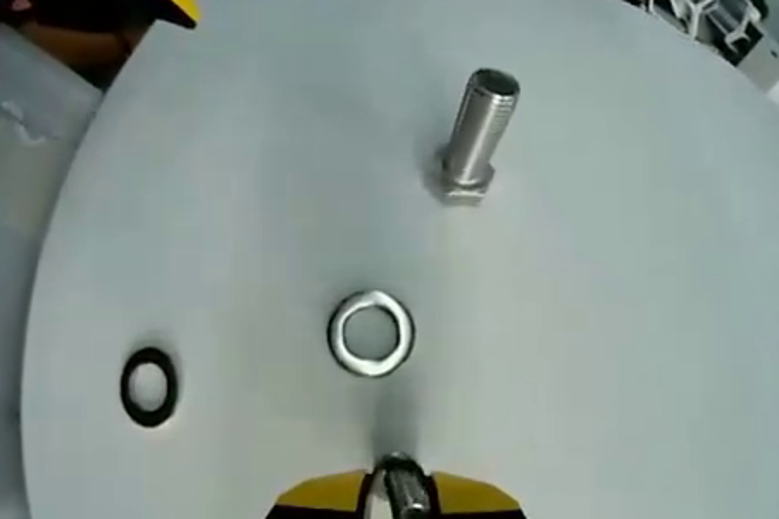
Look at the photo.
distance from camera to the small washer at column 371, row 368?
Its depth is about 14.3 centimeters.
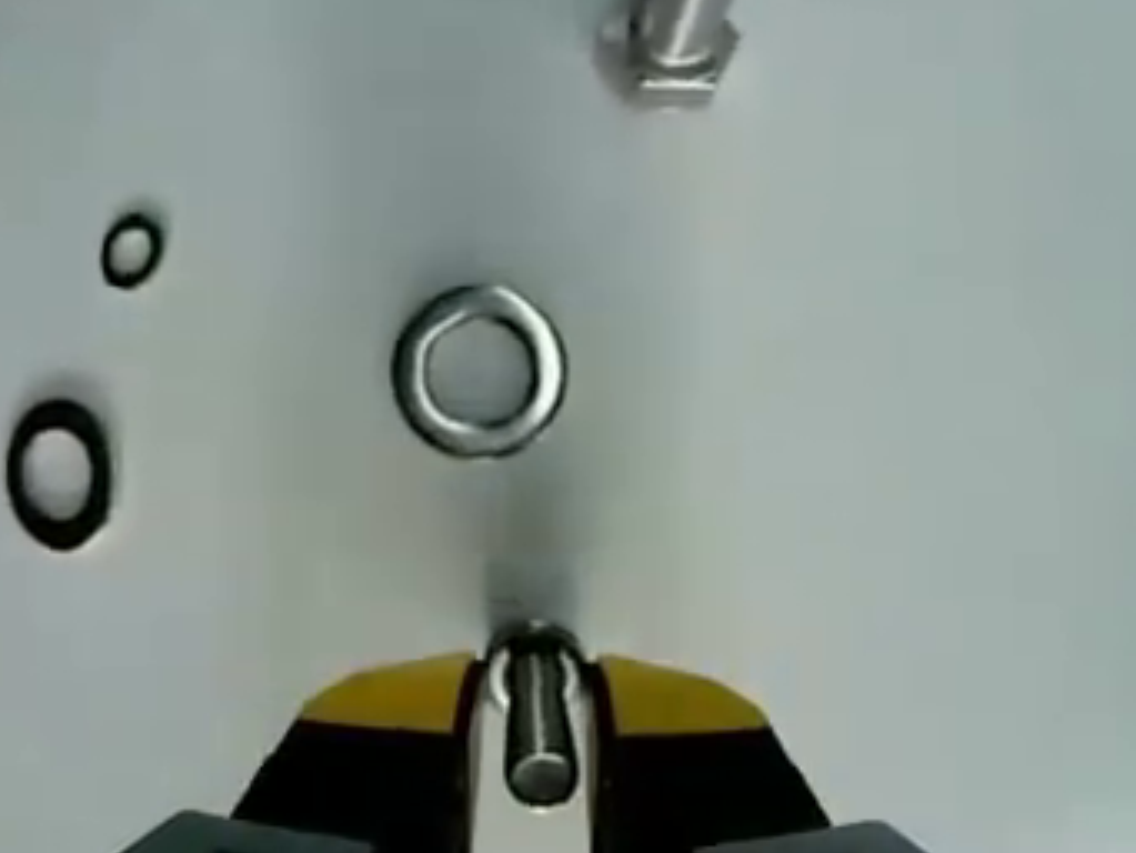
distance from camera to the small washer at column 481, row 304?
Its depth is about 14.5 centimeters.
